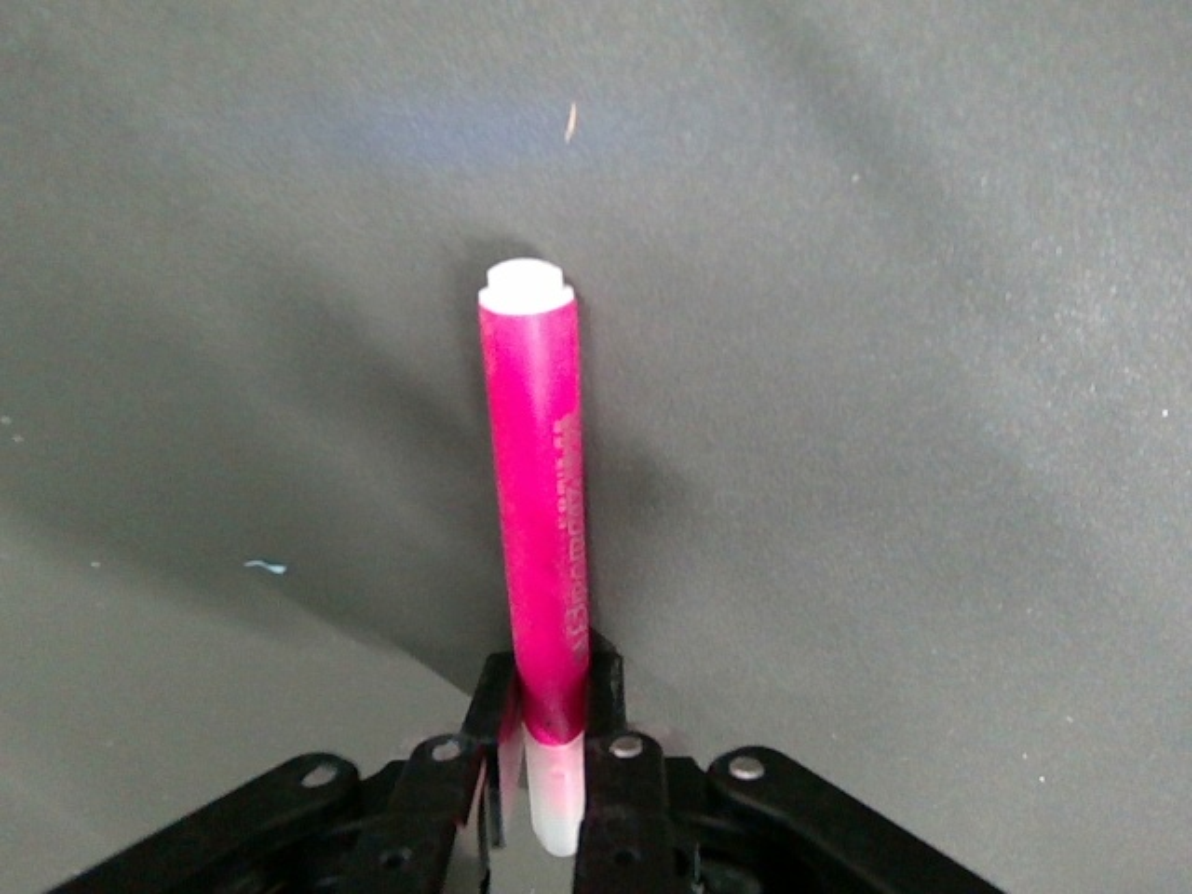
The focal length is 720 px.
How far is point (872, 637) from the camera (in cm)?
14.7
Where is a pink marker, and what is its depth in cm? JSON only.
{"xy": [528, 306], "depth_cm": 10.7}
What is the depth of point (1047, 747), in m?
0.157
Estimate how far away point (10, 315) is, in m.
0.130
